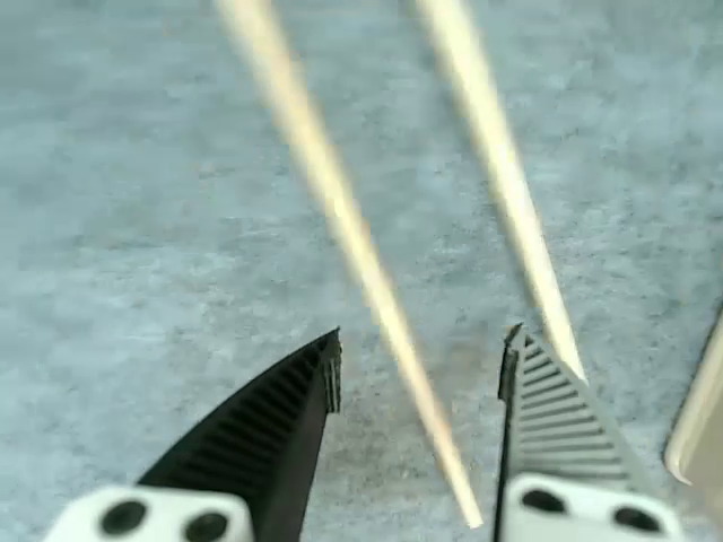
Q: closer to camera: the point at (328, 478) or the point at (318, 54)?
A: point at (318, 54)
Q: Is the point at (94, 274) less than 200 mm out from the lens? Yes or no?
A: Yes
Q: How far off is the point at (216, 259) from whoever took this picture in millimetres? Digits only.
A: 126
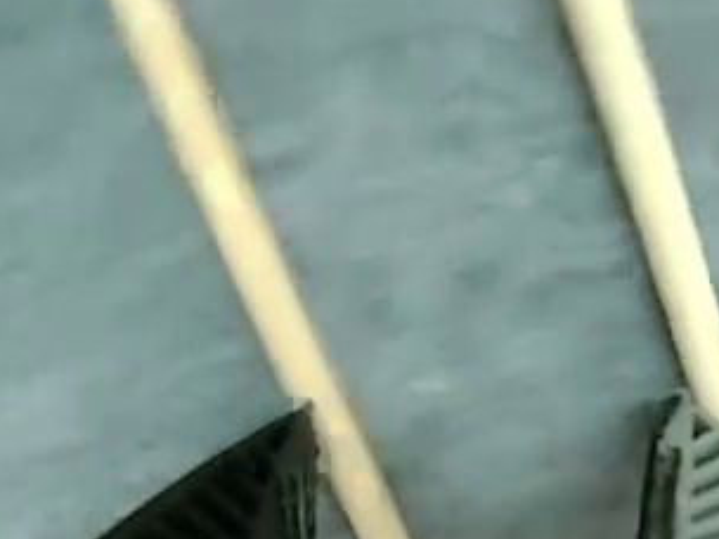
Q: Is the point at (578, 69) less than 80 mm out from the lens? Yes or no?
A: No
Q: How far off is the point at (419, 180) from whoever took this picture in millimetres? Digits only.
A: 109
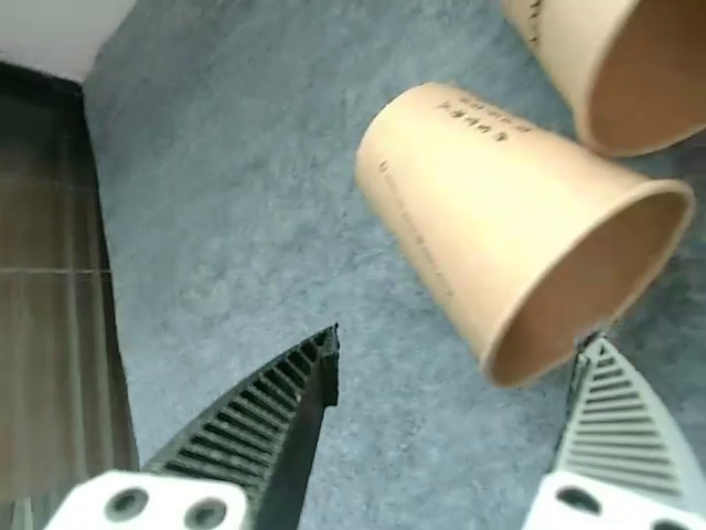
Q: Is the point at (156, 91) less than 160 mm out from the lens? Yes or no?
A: No
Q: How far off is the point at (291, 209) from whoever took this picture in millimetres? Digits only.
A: 278
